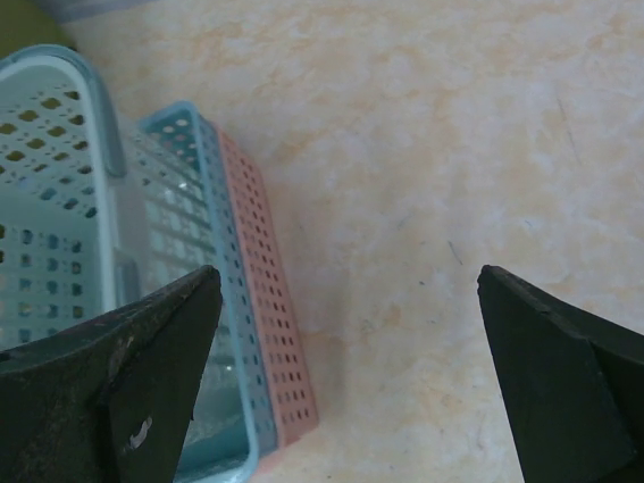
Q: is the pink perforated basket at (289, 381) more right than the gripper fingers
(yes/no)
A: no
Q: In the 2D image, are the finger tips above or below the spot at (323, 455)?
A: above
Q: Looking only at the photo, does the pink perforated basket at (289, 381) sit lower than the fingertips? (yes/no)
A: yes
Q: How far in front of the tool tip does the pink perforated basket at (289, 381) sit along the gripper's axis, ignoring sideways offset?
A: 4.5 cm
